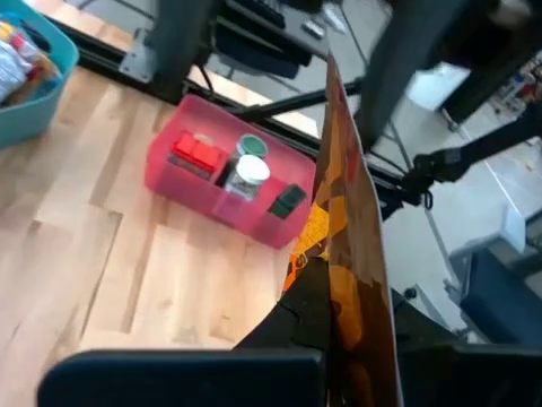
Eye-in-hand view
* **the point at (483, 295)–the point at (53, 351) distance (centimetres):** 150.3
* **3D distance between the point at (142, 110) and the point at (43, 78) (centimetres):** 18.4
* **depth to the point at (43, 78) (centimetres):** 46.6
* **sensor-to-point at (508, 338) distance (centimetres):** 134.6
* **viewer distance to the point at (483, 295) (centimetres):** 140.1
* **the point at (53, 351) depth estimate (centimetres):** 35.5
